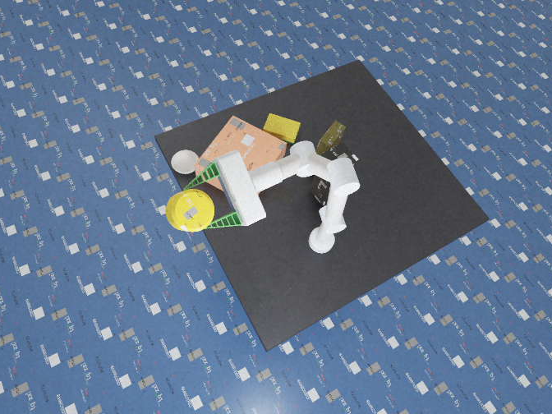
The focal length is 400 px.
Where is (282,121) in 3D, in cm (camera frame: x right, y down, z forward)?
(2.2, -27.8, 129.6)

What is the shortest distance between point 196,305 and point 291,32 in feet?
5.815

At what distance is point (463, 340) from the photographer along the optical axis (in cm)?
178.5

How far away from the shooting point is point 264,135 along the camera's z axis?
48.14 inches

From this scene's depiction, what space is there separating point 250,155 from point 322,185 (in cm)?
23.0

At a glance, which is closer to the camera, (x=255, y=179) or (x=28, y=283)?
(x=255, y=179)

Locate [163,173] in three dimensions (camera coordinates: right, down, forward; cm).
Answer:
(-56.6, -16.8, 202.3)

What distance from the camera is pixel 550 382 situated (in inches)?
68.38

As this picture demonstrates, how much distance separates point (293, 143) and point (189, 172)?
345mm

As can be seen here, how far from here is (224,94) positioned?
2275 mm

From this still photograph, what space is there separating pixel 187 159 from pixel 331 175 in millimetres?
587

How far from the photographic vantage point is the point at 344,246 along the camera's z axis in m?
1.158

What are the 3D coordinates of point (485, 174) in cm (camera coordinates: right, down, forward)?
(115.3, -18.0, 218.8)

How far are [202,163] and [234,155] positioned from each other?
40.2cm

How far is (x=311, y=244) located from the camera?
44.28 inches

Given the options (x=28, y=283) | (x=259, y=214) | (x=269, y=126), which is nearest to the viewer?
(x=259, y=214)

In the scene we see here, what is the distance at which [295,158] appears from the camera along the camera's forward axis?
0.845 m

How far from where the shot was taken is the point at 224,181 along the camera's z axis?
79.1 centimetres

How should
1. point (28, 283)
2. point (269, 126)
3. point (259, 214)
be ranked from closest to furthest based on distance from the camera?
1. point (259, 214)
2. point (269, 126)
3. point (28, 283)

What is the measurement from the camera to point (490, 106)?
2411mm

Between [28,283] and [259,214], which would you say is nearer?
[259,214]

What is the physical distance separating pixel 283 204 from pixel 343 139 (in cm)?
31.9
